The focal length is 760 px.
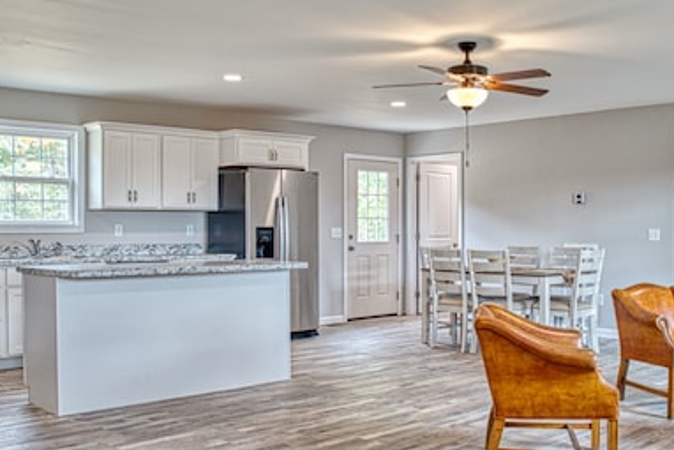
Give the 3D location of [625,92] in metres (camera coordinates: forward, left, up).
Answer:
(6.67, -2.56, 1.17)

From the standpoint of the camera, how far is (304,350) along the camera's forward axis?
6.98 m

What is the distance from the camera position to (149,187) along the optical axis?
7.14 metres

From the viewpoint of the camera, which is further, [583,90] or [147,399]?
[583,90]

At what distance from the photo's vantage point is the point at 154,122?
7.53 meters

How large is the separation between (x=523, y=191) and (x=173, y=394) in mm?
4868

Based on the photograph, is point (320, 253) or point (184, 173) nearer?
point (184, 173)

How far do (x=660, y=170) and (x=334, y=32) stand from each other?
4137 millimetres

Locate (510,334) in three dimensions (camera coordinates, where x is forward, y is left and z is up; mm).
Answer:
(3372, -779, -490)

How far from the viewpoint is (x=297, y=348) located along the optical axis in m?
7.09

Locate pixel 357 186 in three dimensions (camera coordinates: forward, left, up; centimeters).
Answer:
(921, -25, 47)

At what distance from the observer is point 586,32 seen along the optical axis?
459 cm

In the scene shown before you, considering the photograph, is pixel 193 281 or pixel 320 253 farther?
pixel 320 253

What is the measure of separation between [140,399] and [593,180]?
16.7ft

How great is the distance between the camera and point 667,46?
4.91 meters

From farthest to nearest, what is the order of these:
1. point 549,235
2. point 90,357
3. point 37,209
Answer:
point 549,235
point 37,209
point 90,357

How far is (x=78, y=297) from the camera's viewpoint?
470 centimetres

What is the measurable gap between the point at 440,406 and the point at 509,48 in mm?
2381

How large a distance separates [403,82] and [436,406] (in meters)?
2.74

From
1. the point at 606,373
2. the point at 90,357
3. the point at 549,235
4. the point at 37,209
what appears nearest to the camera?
the point at 90,357

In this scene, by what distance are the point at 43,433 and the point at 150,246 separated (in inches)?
128

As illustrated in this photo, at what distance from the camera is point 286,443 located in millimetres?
4038

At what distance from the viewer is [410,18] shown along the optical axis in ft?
14.1
